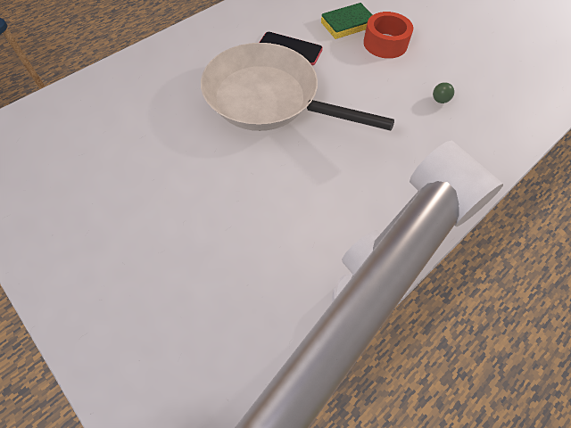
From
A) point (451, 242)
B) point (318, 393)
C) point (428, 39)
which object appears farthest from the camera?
point (428, 39)

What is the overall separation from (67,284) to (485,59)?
3.255 ft

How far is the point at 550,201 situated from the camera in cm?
180.2

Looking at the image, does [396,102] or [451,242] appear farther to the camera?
[396,102]

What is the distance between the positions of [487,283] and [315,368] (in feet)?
4.914

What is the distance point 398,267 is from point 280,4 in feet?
2.934

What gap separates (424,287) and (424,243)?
1.308 metres

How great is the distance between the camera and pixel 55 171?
0.746m

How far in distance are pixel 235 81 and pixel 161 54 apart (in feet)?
0.654

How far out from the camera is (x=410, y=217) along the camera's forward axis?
387 mm

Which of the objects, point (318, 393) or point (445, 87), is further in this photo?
point (445, 87)

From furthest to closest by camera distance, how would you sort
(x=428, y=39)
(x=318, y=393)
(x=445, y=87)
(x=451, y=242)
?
(x=428, y=39) > (x=445, y=87) > (x=451, y=242) > (x=318, y=393)

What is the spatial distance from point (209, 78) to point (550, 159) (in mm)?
1806

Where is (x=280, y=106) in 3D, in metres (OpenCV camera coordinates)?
(-0.010, -0.226, 0.837)

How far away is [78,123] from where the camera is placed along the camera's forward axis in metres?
0.807

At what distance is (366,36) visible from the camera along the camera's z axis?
0.925 meters

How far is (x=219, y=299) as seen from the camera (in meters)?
0.629

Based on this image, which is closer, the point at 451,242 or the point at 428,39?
the point at 451,242

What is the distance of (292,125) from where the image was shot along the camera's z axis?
0.816 meters

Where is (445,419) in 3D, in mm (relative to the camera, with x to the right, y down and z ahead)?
(543, 697, 1347)

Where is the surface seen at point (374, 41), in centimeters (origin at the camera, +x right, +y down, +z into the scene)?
(20.2, -39.3, 90.6)

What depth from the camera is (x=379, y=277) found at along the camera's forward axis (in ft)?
1.178

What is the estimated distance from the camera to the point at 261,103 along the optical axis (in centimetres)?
83.9
